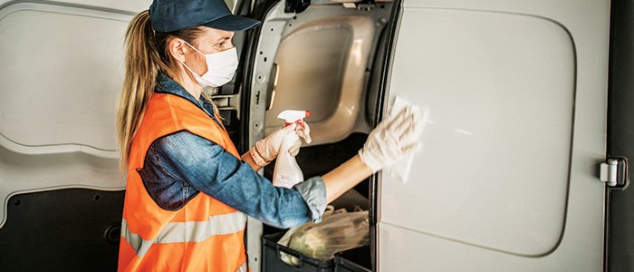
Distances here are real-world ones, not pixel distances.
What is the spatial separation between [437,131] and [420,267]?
470mm

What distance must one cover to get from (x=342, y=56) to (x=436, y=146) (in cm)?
147

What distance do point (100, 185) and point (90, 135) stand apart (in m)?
0.26

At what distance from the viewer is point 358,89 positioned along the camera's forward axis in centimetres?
302

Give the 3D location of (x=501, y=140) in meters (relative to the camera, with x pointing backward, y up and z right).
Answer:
(-1.50, -0.01, 0.55)

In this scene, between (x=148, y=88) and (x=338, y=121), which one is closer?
(x=148, y=88)

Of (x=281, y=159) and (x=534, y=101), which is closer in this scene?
(x=534, y=101)

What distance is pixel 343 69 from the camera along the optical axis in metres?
3.01

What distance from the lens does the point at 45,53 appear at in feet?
7.91

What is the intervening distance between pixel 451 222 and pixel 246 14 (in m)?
1.74

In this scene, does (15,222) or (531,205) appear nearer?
(531,205)

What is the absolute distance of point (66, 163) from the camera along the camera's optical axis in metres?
2.52

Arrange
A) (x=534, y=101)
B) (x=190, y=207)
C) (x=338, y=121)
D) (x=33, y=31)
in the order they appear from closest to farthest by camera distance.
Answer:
(x=534, y=101) < (x=190, y=207) < (x=33, y=31) < (x=338, y=121)

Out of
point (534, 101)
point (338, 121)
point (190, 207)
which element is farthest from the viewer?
point (338, 121)

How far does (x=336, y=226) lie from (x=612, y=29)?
68.9 inches

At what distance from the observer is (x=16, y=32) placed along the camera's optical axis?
2.33m

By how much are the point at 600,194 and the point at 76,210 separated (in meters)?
2.32

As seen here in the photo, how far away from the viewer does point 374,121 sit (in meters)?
1.81

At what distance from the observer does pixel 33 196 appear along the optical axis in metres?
2.44

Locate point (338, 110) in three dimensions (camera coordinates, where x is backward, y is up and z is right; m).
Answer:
(-3.05, 0.15, 0.13)

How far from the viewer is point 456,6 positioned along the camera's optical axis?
5.46 ft

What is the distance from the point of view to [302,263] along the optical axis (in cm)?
246

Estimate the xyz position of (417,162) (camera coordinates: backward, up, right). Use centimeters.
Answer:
(-168, -9, 33)
